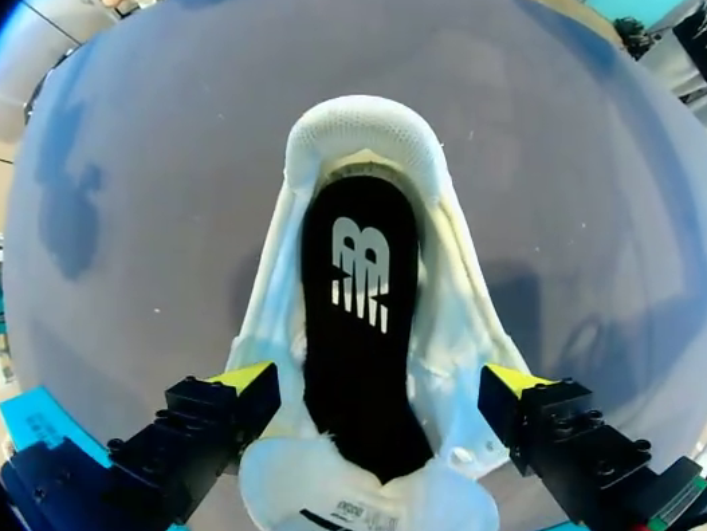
<question>Is the gap between the camera and point (505, 246) smaller than 330 mm?</question>
<answer>yes</answer>
<question>From the camera, how far is point (615, 353)? Measure in mm. Just the number.</question>
<answer>169</answer>
<question>What's the range from the camera to point (279, 34)? Measure in mm. Just the number.</question>
<answer>186</answer>
<question>Report the depth value at point (227, 48). Measure in mm. Just the number.</question>
<answer>190</answer>
<question>In terms of depth, which comes first from the camera: point (185, 410) or point (533, 144)?</question>
<answer>point (185, 410)</answer>
<question>What's the range from the camera to point (515, 313)? Measure in mm. Just the number.</question>
<answer>177</answer>
